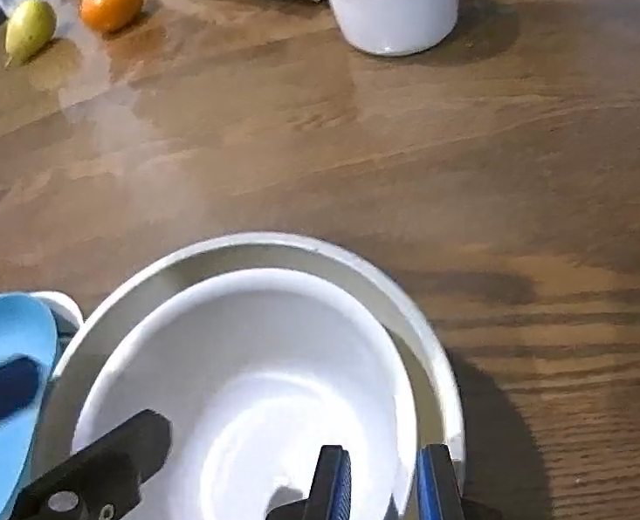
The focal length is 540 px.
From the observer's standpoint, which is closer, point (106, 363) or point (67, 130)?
point (106, 363)

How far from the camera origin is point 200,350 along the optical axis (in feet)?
0.558

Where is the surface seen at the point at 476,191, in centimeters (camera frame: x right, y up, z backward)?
(7.0, 3.2, -23.7)

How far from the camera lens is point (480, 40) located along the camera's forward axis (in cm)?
29.9

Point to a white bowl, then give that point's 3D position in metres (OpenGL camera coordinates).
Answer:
(261, 407), at (-0.020, -0.049, -0.175)

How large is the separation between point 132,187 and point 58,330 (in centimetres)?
11.0

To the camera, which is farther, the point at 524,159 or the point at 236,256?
the point at 524,159

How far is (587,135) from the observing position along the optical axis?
0.238 metres

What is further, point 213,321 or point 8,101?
point 8,101

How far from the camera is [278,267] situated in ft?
0.571

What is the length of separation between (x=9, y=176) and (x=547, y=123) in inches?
15.01

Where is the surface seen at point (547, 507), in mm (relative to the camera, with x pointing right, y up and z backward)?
(76, -84, -157)

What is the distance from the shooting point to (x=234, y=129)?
0.310m

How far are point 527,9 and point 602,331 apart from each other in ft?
0.762

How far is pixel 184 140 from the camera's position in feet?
1.047

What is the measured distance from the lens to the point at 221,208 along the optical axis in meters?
0.276

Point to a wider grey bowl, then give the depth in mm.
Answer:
(216, 248), 180 mm

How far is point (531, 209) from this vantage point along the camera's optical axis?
0.224 m

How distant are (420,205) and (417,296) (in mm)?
47
